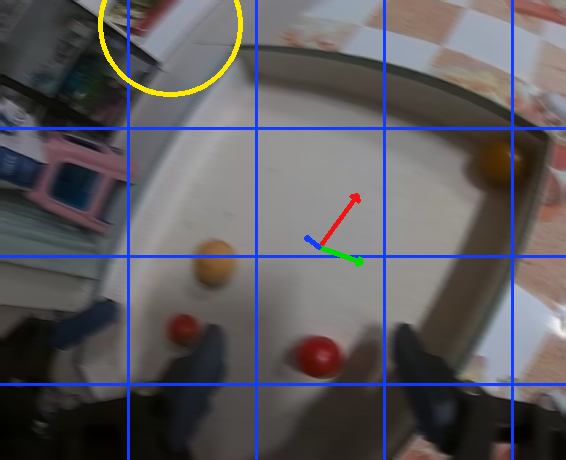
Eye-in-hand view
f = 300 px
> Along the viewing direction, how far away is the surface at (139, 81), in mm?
1333 millimeters
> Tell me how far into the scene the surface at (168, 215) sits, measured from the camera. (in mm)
212 millimeters
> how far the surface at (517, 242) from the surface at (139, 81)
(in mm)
1745 millimeters
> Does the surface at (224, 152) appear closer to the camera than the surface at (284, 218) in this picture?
no
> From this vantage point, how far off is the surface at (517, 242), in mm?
91 millimeters
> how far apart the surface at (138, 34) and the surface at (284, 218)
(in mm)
1622 millimeters
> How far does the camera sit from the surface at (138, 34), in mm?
1152 millimeters
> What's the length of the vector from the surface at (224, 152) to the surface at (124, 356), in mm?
183 millimeters
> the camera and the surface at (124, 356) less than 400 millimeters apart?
yes
